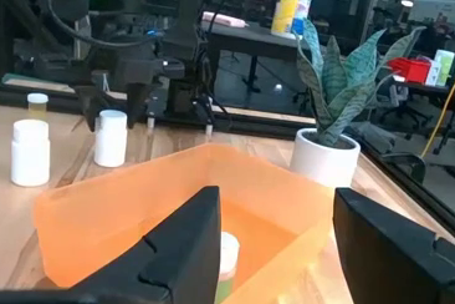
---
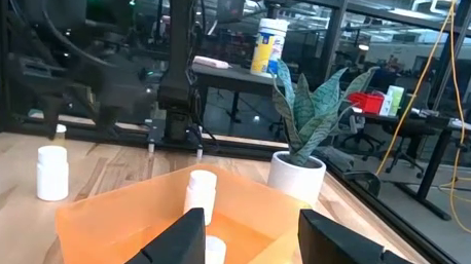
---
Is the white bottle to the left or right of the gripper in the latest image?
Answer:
left
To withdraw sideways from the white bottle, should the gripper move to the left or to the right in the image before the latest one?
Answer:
right
